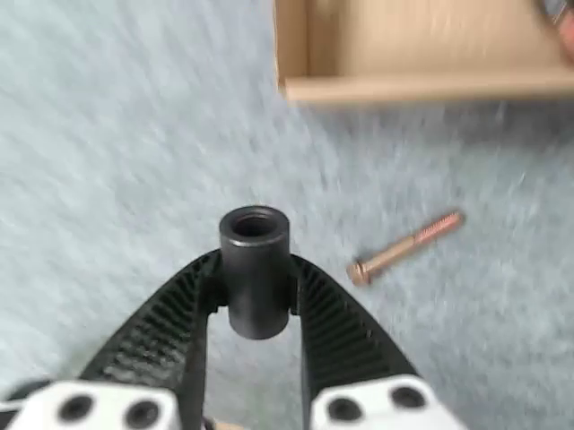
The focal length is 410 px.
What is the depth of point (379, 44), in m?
0.227
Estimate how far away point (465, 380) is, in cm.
24.8
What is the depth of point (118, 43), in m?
0.268
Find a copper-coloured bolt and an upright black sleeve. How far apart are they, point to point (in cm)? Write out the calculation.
Copper-coloured bolt: pixel (409, 246), depth ≈ 23.8 cm
Upright black sleeve: pixel (255, 245), depth ≈ 10.9 cm
Gap across the image ≈ 8.3 cm
Depth gap = 23.8 - 10.9 = 12.9 cm
Total distance = √(gap across the image² + depth gap²) = √(8.3² + 12.9²) = 15.3 cm
